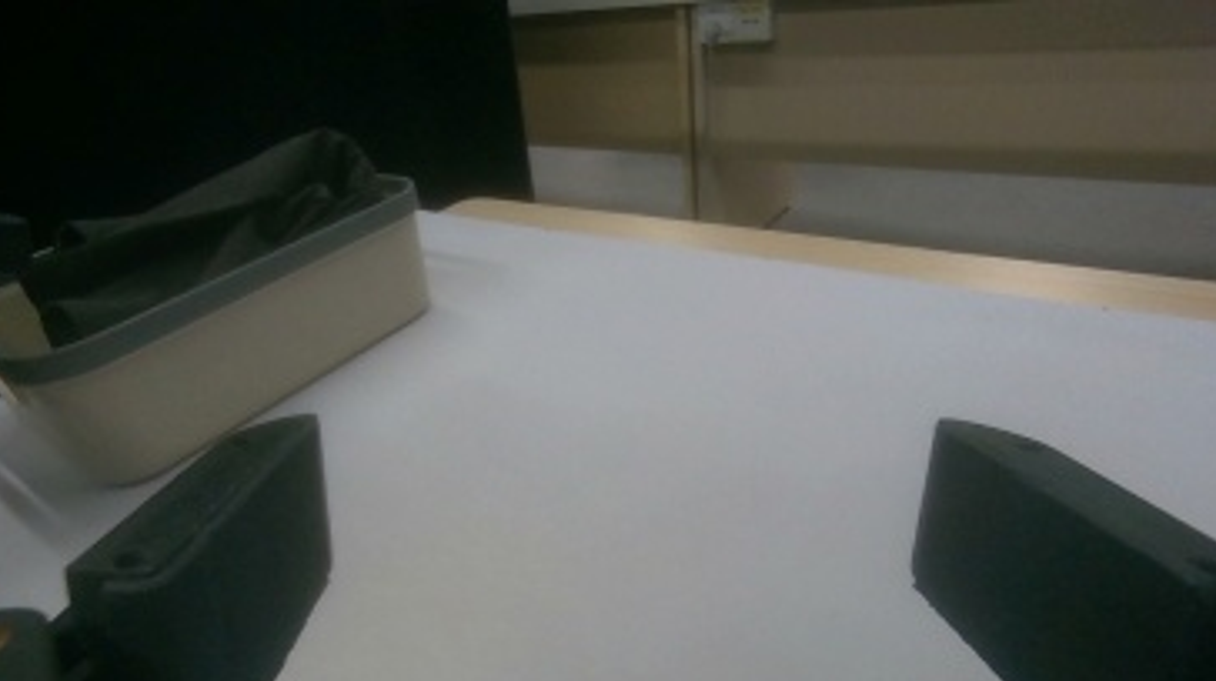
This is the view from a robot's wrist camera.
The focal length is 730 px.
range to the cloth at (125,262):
40 cm
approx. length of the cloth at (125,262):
20 cm
